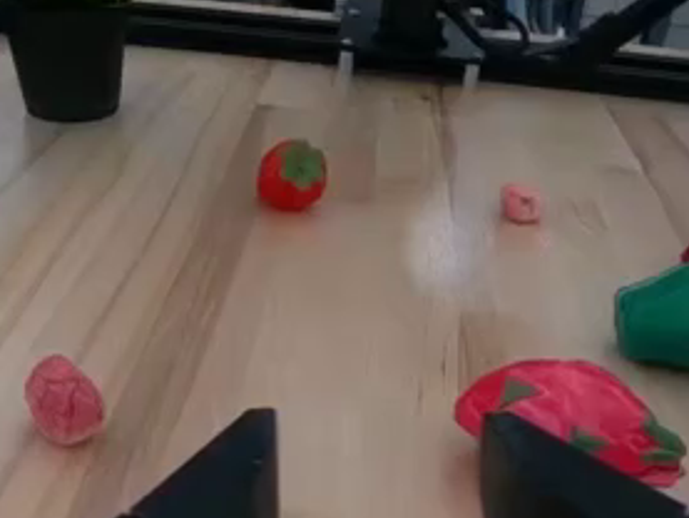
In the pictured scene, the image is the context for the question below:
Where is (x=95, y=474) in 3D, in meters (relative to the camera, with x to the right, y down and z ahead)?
(-0.087, 0.075, 0.272)

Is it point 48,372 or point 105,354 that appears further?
point 105,354

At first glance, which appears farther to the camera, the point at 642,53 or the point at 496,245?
the point at 642,53

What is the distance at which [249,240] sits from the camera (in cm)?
42.9

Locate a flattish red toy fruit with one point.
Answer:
(578,407)

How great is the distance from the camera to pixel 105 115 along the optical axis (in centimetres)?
57.1

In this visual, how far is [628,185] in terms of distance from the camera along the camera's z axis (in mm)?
551

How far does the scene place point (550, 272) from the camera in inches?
17.00

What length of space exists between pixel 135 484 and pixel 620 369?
0.709ft

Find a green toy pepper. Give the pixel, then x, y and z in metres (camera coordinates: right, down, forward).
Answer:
[687, 317], at (0.146, 0.025, 0.348)

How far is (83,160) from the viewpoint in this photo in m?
0.50

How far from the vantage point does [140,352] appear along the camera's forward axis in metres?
0.33

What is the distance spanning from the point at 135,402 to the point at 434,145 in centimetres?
33.7

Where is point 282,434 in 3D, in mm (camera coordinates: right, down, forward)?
(-24, 66, 300)

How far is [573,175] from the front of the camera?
21.84 inches

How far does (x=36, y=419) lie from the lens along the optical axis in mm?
283

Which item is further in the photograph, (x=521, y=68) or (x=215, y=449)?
(x=521, y=68)

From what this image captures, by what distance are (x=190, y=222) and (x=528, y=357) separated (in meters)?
0.20

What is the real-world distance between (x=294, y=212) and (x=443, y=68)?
316mm
